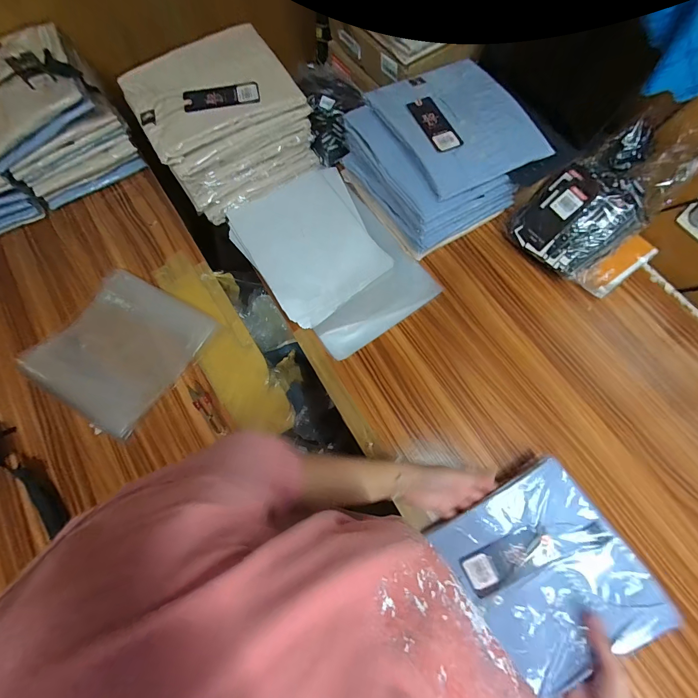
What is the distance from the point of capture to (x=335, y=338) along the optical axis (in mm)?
595

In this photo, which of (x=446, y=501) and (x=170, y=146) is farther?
(x=170, y=146)

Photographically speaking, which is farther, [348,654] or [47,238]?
[47,238]

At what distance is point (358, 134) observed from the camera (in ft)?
1.963

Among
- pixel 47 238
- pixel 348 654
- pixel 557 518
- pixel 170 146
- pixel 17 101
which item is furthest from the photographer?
pixel 47 238

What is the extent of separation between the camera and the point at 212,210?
669mm

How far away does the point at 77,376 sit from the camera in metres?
0.589

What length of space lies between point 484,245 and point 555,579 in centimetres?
53.2

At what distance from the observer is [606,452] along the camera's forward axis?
52.0cm

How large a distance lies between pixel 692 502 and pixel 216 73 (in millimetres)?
982

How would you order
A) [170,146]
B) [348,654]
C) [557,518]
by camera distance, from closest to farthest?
1. [348,654]
2. [557,518]
3. [170,146]

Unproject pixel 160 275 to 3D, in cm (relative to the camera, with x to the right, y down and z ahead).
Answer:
(-36.6, -14.3, 66.6)

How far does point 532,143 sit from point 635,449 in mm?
504

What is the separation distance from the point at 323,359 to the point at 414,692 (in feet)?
1.495

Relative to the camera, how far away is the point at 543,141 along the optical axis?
1.815ft

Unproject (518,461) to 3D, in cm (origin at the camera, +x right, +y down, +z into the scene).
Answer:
(25.5, 17.0, 51.7)

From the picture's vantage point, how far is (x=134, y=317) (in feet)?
2.079

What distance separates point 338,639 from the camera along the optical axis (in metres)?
0.158

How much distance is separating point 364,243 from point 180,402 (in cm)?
43.2

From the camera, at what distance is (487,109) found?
56.5 cm

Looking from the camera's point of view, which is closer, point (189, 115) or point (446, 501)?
point (446, 501)

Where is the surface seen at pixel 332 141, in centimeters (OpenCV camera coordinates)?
(-3.3, -42.0, 69.3)

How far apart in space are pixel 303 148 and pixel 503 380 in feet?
1.887
